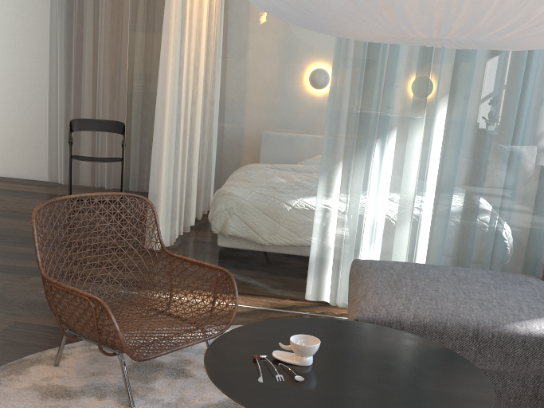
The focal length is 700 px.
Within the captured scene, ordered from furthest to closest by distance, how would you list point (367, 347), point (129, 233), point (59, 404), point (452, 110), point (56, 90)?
point (56, 90)
point (452, 110)
point (129, 233)
point (59, 404)
point (367, 347)

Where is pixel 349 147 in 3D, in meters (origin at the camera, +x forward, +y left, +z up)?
(3.78, -0.41, 0.29)

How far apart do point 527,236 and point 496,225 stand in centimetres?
17

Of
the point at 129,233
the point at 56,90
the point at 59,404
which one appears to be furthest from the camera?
the point at 56,90

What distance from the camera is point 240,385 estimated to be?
1887 millimetres

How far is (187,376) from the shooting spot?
2.98 metres

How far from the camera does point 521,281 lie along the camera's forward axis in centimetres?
335

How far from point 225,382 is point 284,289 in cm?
206

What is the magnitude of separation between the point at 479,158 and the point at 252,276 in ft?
4.47

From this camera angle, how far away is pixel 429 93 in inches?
145

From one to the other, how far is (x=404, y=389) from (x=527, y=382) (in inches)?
38.5

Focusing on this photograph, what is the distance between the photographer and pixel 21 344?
125 inches

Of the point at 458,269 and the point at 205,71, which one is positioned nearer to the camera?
the point at 458,269

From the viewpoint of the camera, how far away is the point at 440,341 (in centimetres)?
271

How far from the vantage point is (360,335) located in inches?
92.4

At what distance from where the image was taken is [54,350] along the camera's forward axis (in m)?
3.13

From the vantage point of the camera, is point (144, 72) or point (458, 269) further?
point (144, 72)

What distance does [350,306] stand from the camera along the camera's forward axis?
2958 millimetres

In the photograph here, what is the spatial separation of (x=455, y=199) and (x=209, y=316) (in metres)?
1.51

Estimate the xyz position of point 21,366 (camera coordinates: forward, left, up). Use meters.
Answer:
(2.93, 1.07, -0.69)

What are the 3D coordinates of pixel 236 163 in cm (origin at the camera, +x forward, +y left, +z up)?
(386, 19, 22)

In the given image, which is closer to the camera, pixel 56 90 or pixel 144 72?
pixel 144 72

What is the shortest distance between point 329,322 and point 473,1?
114 cm
